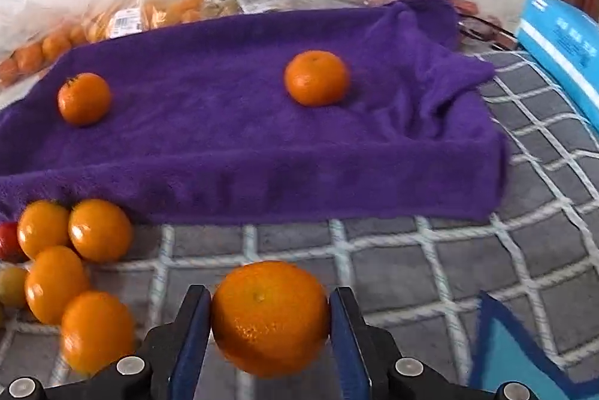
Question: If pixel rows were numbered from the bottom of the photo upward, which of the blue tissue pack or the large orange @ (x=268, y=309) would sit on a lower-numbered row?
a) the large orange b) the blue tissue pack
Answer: a

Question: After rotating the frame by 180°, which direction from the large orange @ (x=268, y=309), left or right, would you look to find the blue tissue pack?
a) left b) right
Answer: a

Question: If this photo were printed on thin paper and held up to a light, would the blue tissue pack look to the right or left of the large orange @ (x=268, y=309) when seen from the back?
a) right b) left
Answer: b

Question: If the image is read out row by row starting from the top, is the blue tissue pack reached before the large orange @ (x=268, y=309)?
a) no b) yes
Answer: b

